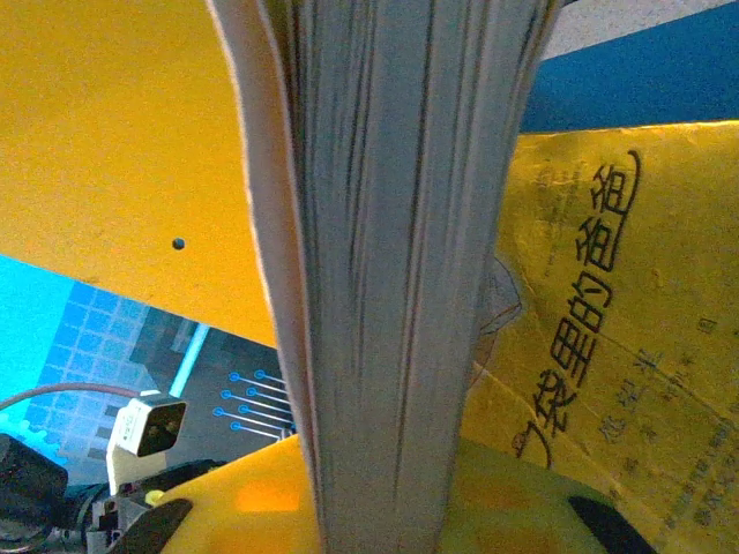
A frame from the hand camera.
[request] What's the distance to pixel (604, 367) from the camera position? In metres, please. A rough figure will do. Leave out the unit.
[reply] 0.11
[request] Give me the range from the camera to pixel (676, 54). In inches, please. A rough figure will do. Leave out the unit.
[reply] 6
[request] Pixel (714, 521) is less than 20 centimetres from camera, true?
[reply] Yes
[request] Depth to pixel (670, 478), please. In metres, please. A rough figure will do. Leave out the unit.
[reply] 0.09
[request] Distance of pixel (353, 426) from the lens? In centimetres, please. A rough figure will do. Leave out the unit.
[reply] 5
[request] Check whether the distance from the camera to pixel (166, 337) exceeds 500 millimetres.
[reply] Yes
